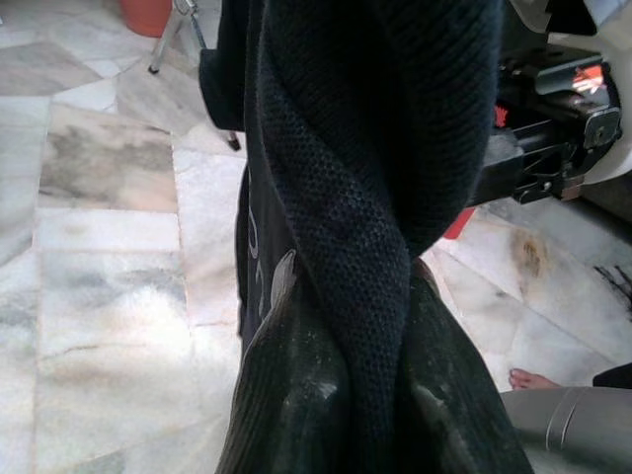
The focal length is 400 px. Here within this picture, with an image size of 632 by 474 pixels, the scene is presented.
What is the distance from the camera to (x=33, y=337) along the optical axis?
2.501ft

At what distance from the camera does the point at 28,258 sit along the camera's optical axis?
846 mm

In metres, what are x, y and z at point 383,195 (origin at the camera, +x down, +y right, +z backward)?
(-0.006, 0.010, -0.060)

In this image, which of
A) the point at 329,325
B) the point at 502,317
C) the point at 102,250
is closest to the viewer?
the point at 329,325

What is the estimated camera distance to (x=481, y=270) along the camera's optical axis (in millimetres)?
1155

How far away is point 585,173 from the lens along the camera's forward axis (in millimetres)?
142

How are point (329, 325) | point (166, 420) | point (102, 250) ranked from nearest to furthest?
point (329, 325)
point (166, 420)
point (102, 250)

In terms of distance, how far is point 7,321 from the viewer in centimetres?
76.8

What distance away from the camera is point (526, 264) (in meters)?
1.209

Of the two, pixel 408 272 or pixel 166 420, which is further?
pixel 166 420

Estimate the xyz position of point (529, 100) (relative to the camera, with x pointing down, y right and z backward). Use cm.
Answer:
(-4.5, 7.0, -13.1)

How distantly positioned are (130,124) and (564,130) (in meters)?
1.200

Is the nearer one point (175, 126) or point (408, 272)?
point (408, 272)

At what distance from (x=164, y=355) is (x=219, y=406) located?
0.151 m

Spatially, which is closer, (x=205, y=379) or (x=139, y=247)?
(x=205, y=379)

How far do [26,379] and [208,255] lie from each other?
0.414m

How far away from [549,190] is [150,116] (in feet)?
3.973

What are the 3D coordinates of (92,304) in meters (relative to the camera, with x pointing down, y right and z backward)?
(0.142, -0.474, -0.820)

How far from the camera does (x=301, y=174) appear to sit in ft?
0.198

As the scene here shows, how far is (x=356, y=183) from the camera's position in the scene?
0.058 metres

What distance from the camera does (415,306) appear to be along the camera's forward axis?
0.208ft

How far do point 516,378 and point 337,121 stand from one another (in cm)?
110.3

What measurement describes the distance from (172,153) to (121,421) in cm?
67.9
